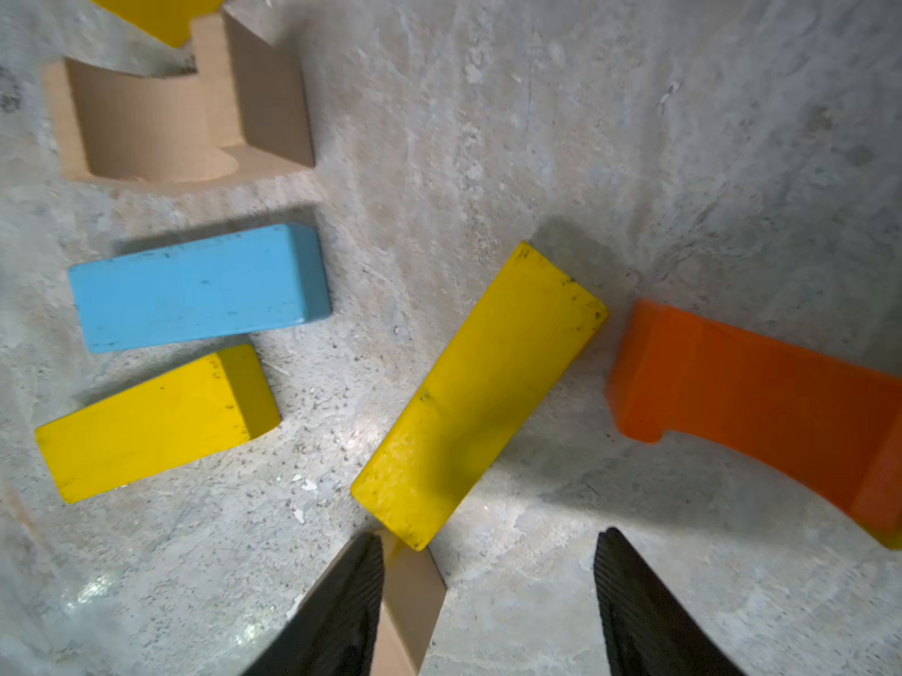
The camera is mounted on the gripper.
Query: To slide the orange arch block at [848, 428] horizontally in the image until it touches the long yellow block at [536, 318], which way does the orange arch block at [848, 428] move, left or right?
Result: left
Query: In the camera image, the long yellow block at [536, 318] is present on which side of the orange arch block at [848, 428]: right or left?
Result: left
